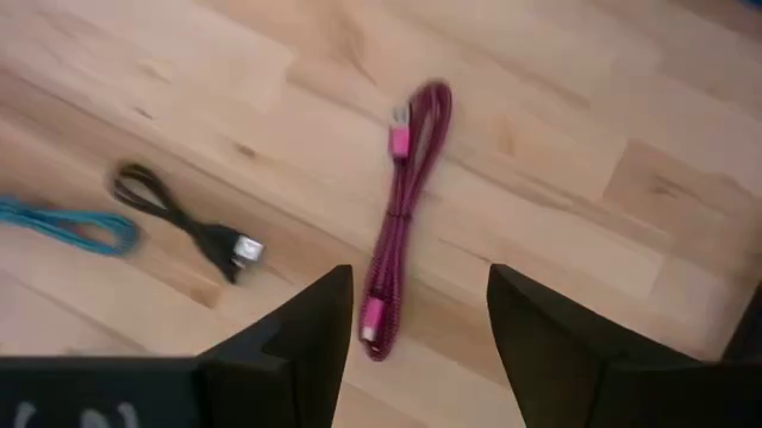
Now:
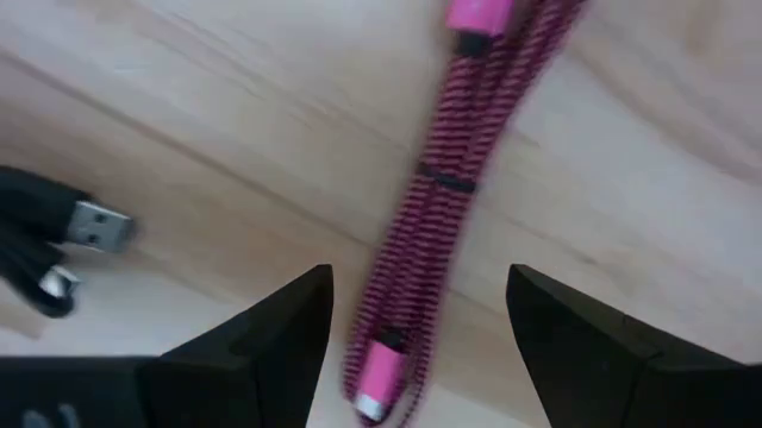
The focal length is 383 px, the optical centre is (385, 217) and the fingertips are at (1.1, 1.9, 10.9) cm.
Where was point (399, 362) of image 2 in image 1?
[383, 306]
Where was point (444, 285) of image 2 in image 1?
[404, 272]
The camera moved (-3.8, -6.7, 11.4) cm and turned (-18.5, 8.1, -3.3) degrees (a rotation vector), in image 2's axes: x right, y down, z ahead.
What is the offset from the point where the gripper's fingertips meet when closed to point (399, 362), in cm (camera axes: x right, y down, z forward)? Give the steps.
In image 1: (383, 306)
Lens distortion: small
Corrected for the turn = (383, 306) rotated by (18.5, -8.1, 3.3) degrees = (327, 179)
Shift in y = 179 - 362 = -183 px
Pixels from centre = 179 - 217 = -38 px
Depth = (focal length * move down - pixels from centre * move ahead) / shift = (383 * (-6.7) - (-38) * 11.4) / (-183) = (-2566.1 - (-433.2)) / (-183) = -2132.9 / (-183) = 11.7 cm
Right of the camera = (x - centre x) * depth / focal length = (399 - 385) * 11.7 / 383 = 0.4 cm
Down from the camera = (y - centre y) * depth / focal length = (362 - 217) * 11.7 / 383 = 4.4 cm
From the fingertips = (right, down, depth) - fingertips = (0.4, 4.4, 11.7) - (1.1, 1.9, 10.9) = (-0.7, 2.5, 0.8) cm
If I closed now, would that point be between the fingertips? no
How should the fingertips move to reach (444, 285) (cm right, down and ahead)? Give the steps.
In image 1: (404, 272)
Lens distortion: small
Corrected for the turn = (404, 272) rotated by (18.5, -8.1, 3.3) degrees = (350, 146)
Shift in y = 146 - 285 = -139 px
Pixels from centre = 146 - 217 = -71 px
Depth = (focal length * move down - pixels from centre * move ahead) / shift = (383 * (-6.7) - (-71) * 11.4) / (-139) = (-2566.1 - (-809.4)) / (-139) = -1756.7 / (-139) = 12.6 cm
Right of the camera = (x - centre x) * depth / focal length = (444 - 385) * 12.6 / 383 = 1.9 cm
Down from the camera = (y - centre y) * depth / focal length = (285 - 217) * 12.6 / 383 = 2.2 cm
From the fingertips = (right, down, depth) - fingertips = (1.9, 2.2, 12.6) - (1.1, 1.9, 10.9) = (0.8, 0.3, 1.7) cm
If I closed now, would that point be between the fingertips? no
